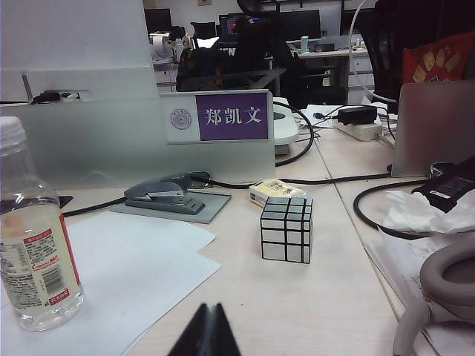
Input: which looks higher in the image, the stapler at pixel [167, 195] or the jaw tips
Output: The stapler at pixel [167, 195]
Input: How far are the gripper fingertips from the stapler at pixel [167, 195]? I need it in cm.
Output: 44.8 centimeters
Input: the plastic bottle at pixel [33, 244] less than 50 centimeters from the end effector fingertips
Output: Yep
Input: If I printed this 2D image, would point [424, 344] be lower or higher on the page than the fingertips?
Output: Lower
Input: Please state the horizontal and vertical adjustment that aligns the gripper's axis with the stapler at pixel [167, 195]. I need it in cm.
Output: Left: 11.6 centimeters / down: 22.1 centimeters
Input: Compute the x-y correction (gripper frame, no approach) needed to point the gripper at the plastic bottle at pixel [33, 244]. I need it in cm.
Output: Left: 18.1 centimeters / down: 12.9 centimeters
